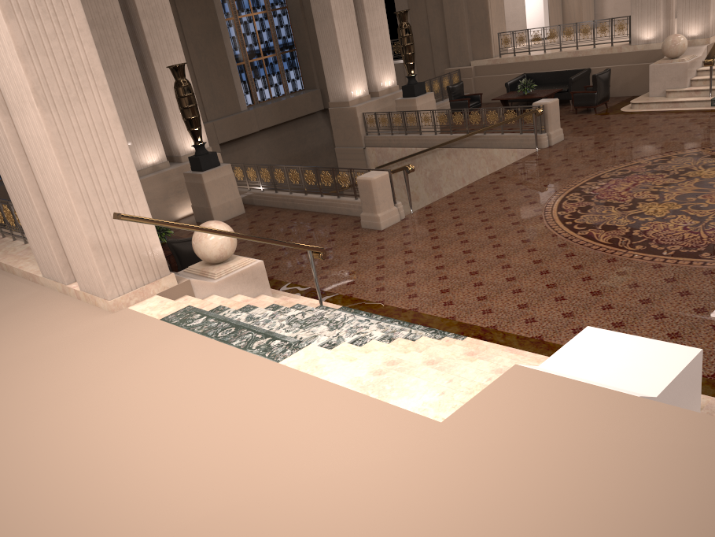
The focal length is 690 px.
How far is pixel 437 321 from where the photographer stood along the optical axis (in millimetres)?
7487

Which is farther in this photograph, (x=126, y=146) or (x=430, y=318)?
(x=430, y=318)

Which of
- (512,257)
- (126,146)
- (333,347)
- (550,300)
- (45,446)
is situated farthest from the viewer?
(512,257)

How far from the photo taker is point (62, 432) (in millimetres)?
4721

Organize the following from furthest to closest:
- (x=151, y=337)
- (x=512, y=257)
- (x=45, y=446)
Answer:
1. (x=512, y=257)
2. (x=151, y=337)
3. (x=45, y=446)

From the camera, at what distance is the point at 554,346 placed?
21.3ft

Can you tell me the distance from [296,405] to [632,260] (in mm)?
5141

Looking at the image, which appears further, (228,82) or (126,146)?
(228,82)

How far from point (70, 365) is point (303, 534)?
332 cm

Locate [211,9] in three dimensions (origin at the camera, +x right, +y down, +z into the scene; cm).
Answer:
(-438, -774, 2185)

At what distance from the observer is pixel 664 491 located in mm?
3121

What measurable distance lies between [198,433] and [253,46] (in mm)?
21259

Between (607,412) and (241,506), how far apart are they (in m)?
2.08

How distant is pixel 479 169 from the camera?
15.0 meters

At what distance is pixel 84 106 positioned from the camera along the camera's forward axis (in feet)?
21.1

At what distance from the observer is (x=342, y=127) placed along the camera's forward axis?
57.6 ft

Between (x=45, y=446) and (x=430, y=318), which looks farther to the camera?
(x=430, y=318)

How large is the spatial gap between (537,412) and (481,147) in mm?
11531

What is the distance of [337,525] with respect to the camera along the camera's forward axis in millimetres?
3314

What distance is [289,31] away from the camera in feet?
81.1

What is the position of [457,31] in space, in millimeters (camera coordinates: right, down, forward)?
(2766, -6490, 20012)

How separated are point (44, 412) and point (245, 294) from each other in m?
3.08

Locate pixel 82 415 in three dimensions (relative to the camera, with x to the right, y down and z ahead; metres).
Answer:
(-1.98, 1.05, 4.90)
